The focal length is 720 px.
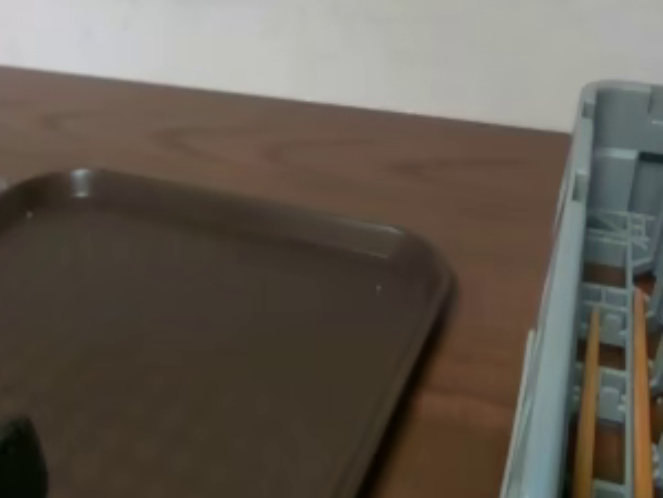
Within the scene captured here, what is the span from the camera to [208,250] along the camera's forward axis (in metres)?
0.44

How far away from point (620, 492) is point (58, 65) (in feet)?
2.08

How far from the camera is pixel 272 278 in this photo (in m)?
0.41

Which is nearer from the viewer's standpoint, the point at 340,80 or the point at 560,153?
the point at 560,153

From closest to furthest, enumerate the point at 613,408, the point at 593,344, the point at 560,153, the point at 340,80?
the point at 613,408 → the point at 593,344 → the point at 560,153 → the point at 340,80

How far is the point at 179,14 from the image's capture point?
0.64 metres

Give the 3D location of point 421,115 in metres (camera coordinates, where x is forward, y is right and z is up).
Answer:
(0.608, 0.079, 0.115)

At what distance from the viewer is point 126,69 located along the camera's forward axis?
68.2 centimetres

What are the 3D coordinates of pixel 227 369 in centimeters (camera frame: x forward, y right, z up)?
(35.0, -4.9, -5.7)

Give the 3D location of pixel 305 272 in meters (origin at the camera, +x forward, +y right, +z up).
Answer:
(0.415, -0.014, -0.013)

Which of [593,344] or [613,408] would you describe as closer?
[613,408]

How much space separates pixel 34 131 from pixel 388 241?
1.094 ft

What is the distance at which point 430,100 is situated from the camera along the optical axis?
60.2 centimetres

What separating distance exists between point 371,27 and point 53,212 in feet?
0.94

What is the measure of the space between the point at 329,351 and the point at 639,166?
218 millimetres

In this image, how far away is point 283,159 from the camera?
541 mm

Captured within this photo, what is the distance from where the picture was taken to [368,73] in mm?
607

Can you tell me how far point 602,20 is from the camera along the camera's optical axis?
524 mm

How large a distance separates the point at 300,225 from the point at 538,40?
256 millimetres

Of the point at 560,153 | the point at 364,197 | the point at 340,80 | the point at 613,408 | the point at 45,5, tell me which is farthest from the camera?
the point at 45,5

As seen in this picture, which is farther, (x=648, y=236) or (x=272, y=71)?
(x=272, y=71)

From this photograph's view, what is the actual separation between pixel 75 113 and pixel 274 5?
0.635ft

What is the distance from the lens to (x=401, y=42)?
583 mm
